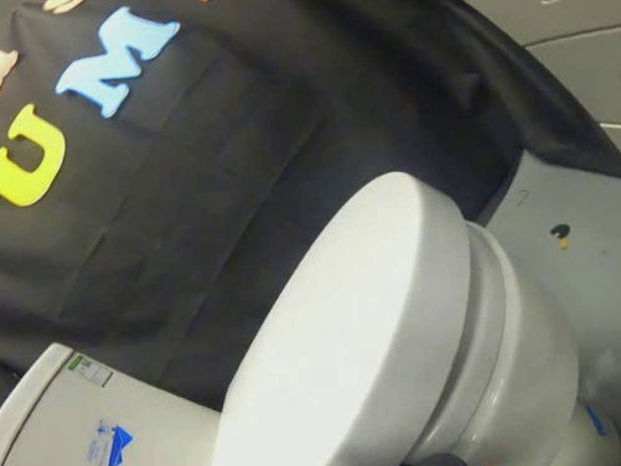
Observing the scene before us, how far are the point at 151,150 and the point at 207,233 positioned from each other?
343 mm

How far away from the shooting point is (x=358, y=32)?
3.663 feet

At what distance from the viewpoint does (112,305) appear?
113.9 centimetres

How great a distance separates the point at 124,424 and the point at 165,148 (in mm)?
901

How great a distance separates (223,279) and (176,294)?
0.16m

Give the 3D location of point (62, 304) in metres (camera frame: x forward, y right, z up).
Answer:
(1.111, -0.834, -0.212)

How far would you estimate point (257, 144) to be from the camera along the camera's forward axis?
1137 millimetres

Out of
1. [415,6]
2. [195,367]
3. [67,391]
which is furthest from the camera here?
[195,367]

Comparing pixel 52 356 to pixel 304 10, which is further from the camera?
pixel 304 10

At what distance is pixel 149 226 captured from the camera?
113.3 centimetres

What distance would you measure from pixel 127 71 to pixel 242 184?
610mm

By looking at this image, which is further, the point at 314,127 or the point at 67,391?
the point at 314,127

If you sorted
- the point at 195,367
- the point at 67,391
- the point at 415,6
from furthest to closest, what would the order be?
1. the point at 195,367
2. the point at 415,6
3. the point at 67,391

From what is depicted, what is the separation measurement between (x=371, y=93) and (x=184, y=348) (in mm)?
1068

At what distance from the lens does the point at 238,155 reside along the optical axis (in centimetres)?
113.5

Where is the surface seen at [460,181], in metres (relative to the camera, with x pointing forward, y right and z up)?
(1.221, 0.471, 0.204)

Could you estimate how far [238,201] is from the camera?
1.15 m

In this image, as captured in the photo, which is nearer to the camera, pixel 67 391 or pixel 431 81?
pixel 67 391

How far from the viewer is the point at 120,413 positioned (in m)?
0.46

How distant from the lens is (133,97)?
3.559ft

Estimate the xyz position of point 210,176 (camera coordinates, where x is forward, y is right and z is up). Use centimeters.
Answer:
(113.6, -29.6, 19.5)

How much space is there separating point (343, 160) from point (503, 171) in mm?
559

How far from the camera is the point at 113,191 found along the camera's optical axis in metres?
1.11
